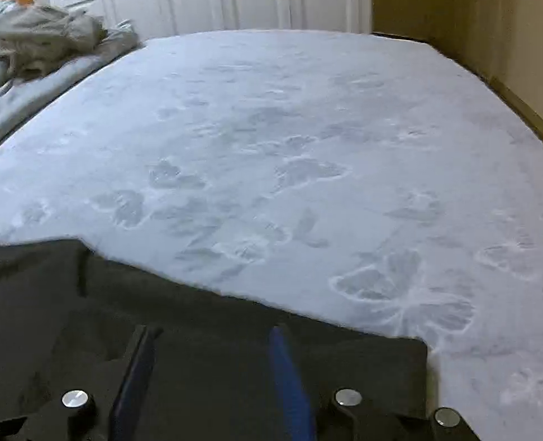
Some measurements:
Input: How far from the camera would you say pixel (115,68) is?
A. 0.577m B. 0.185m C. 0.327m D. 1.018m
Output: D
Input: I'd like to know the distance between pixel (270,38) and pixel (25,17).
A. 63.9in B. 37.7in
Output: B
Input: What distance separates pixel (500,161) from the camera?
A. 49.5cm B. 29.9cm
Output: A
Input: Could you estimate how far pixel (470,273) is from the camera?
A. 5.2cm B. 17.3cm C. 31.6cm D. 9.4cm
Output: C
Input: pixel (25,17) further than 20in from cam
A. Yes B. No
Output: A
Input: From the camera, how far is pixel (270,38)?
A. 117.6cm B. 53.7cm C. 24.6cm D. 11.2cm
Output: A
